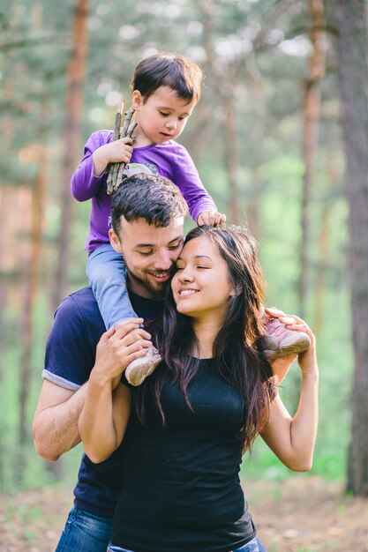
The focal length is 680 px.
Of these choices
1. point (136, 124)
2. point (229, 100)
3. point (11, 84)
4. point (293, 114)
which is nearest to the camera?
point (136, 124)

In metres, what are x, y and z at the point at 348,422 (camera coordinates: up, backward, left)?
(-3.68, -17.05, -4.11)

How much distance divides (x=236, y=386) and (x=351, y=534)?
161 inches

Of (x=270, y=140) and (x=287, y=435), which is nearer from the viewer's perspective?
(x=287, y=435)

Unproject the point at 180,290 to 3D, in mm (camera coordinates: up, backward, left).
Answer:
(-58, -2719, 14)

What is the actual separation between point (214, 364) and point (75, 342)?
0.58 metres

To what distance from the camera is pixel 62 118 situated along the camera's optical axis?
15.0 metres

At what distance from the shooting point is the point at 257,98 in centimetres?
1543

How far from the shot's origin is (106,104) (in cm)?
1540

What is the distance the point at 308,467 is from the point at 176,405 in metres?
0.80

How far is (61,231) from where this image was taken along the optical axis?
11820 mm

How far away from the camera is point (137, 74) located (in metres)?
3.40

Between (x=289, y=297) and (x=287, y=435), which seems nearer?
(x=287, y=435)

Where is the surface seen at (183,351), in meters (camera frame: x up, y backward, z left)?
(-0.30, -2.71, 0.00)

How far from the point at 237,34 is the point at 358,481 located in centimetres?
830

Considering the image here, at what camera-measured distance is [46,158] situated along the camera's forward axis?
1700 cm

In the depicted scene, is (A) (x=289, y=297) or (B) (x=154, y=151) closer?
(B) (x=154, y=151)

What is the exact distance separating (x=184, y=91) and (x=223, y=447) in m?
1.70

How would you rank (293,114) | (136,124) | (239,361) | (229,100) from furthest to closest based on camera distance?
1. (293,114)
2. (229,100)
3. (136,124)
4. (239,361)

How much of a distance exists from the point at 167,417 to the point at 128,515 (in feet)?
1.31

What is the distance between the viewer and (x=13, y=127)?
1725 cm

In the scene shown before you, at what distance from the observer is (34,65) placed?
13.0 m

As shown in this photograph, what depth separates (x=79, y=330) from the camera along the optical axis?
9.26ft
